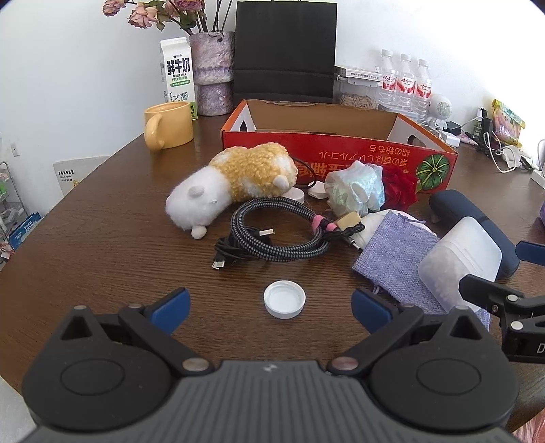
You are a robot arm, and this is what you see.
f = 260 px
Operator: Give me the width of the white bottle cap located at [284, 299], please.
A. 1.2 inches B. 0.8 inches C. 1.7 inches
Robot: A
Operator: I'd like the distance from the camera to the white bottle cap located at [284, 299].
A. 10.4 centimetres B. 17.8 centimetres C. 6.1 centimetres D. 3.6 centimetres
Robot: B
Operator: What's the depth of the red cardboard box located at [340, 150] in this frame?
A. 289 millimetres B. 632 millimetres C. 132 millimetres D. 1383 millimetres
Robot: A
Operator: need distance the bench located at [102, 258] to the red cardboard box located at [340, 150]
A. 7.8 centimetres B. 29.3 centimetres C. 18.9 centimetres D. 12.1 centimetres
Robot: B
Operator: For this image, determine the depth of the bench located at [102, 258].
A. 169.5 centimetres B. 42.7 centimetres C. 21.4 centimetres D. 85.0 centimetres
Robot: C
